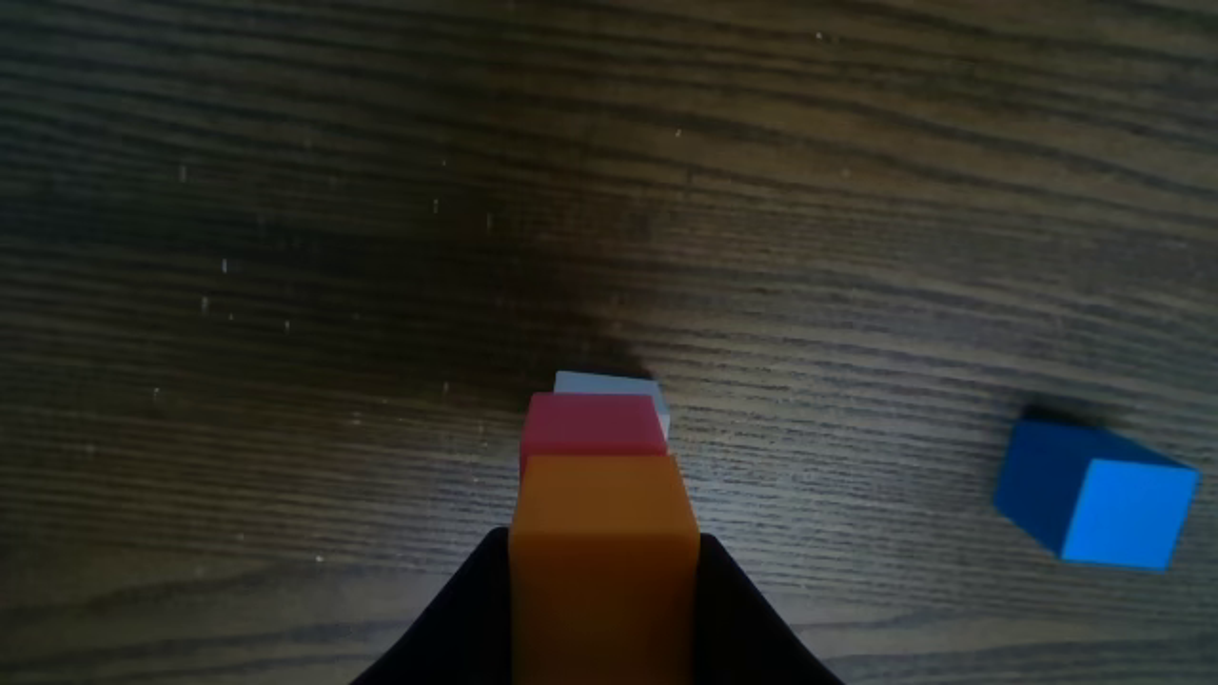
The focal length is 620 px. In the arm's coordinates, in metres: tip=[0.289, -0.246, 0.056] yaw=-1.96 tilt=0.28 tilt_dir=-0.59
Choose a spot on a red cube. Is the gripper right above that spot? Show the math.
Red cube: pixel (594, 427)
Where the gripper would land: (598, 571)
Offset right in the picture ≈ -0.001 m
Offset up in the picture ≈ 0.017 m
Picture right, in the arm's axes = (cos(yaw), sin(yaw)) = (cos(-1.96), sin(-1.96)) = (-0.379, -0.925)
Picture up, in the arm's axes = (-sin(yaw), cos(yaw)) = (0.925, -0.379)
Move = offset right × picture right + offset up × picture up = -0.001 × (-0.379, -0.925) + 0.017 × (0.925, -0.379) = (0.016, -0.006) m
Goal = tip + move = (0.289, -0.246) + (0.016, -0.006) = (0.305, -0.252) m
Distance to move = √(0.016² + (-0.006)²) = 0.017 m
Lined up (within 0.02 m)? 0.017 < 0.02, so yes
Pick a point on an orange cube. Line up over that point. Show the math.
Orange cube: pixel (608, 569)
Where the gripper would land: (598, 571)
Offset right in the picture ≈ 0.000 m
Offset up in the picture ≈ 0.009 m
Picture right, in the arm's axes = (cos(yaw), sin(yaw)) = (cos(-1.96), sin(-1.96)) = (-0.379, -0.925)
Picture up, in the arm's axes = (-sin(yaw), cos(yaw)) = (0.925, -0.379)
Move = offset right × picture right + offset up × picture up = 0.000 × (-0.379, -0.925) + 0.009 × (0.925, -0.379) = (0.008, -0.003) m
Goal = tip + move = (0.289, -0.246) + (0.008, -0.003) = (0.297, -0.249) m
Distance to move = √(0.008² + (-0.003)²) = 0.009 m
Lined up already (within 0.02 m)? 0.009 < 0.02, so yes
